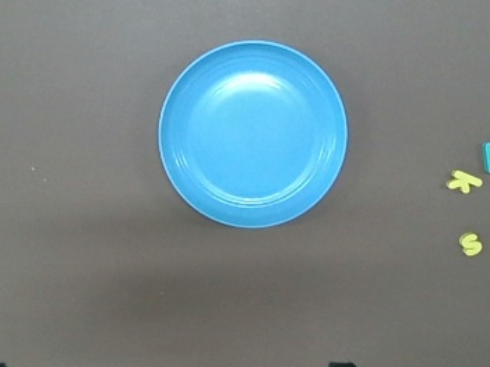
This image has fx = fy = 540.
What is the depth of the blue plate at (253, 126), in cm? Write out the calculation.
Physical size ≈ 19.6 cm
Opposite edges: (159, 133), (346, 133)
Apparent size = 346 - 159 = 187 px
Distance from the camera = focal length * physical size / apparent size = 540 * 19.6 / 187 = 56.6 cm
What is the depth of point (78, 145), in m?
0.595
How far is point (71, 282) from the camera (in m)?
0.619
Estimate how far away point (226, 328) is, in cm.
62.6
